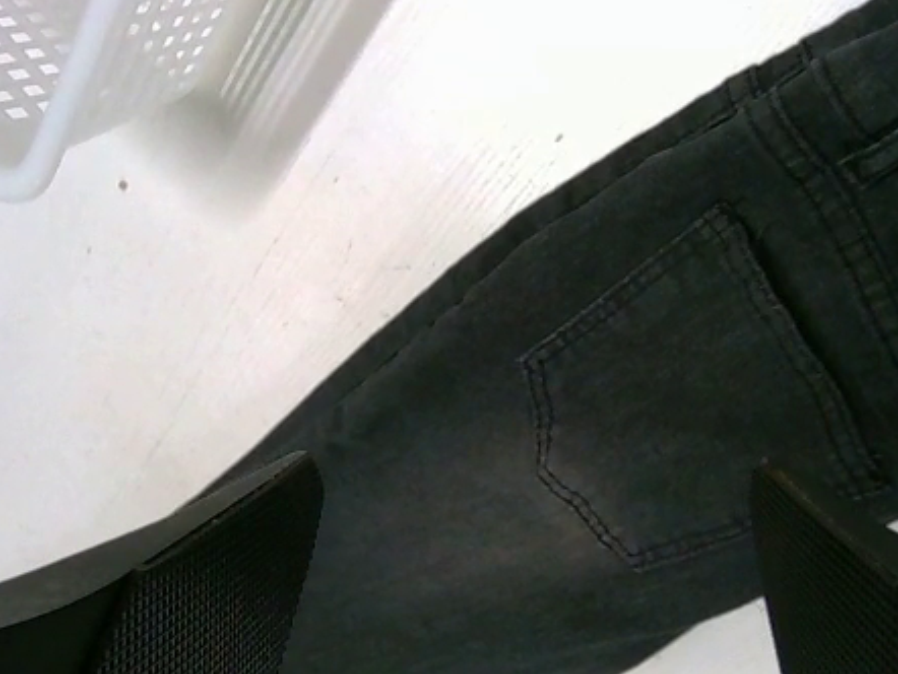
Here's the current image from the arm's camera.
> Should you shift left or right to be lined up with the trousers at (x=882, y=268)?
right
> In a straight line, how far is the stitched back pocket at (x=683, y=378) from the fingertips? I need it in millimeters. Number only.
164
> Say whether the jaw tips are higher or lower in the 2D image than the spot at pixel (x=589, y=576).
higher
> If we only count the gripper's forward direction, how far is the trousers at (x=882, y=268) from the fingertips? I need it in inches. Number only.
4.3
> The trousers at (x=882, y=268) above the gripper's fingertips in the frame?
yes
